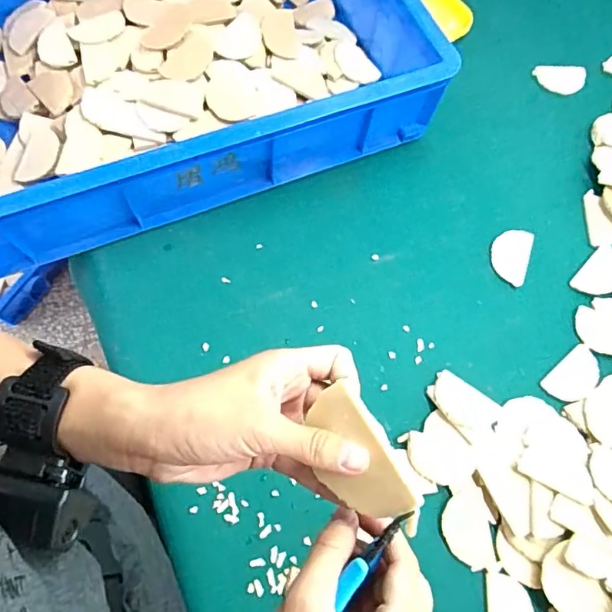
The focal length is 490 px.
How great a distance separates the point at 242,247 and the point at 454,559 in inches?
15.48

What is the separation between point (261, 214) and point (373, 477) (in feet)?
1.325

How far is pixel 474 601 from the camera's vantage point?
46.1cm

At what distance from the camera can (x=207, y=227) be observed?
578mm

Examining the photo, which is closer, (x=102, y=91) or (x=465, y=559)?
(x=465, y=559)

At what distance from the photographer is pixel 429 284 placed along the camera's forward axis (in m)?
0.574

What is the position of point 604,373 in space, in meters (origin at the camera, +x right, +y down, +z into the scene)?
(0.326, 0.073, 0.538)

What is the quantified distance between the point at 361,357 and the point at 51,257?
0.362 metres

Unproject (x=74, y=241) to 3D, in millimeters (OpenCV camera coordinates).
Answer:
(-258, -72, 549)

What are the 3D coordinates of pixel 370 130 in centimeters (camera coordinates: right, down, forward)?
(7.9, -21.5, 60.3)

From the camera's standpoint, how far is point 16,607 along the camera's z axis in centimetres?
19.9

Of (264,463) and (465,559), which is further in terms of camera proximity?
(465,559)

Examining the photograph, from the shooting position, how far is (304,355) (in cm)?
27.3

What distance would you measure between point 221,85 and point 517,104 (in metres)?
0.400

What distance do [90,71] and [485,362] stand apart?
1.892 feet

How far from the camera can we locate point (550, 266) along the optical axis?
0.588 meters

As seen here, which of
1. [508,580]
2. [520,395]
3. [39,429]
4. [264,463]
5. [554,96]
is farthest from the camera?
[554,96]

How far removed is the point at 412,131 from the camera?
0.623 metres

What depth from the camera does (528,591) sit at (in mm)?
465

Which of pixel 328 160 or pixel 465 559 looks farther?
pixel 328 160

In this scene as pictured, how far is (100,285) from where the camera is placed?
0.561 meters

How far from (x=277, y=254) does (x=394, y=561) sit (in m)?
0.387

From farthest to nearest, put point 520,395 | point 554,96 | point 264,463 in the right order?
point 554,96 > point 520,395 > point 264,463
